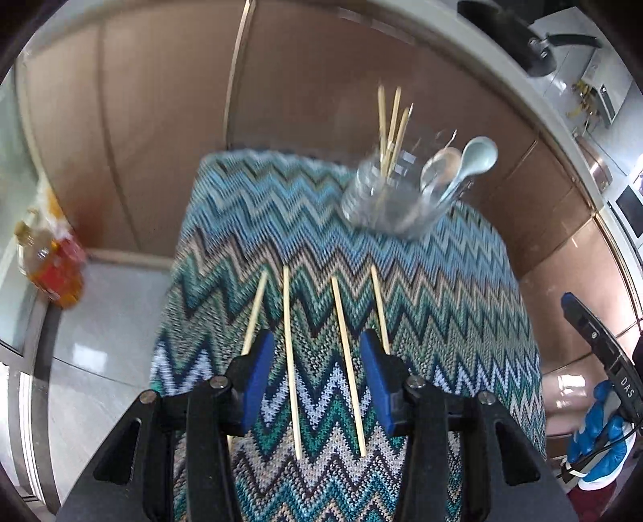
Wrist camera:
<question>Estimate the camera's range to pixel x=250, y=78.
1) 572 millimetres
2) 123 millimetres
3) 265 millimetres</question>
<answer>3) 265 millimetres</answer>
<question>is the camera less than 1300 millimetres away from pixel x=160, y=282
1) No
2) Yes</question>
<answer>2) Yes</answer>
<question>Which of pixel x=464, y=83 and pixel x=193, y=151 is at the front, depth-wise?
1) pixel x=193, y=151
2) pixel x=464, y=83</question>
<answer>2) pixel x=464, y=83</answer>
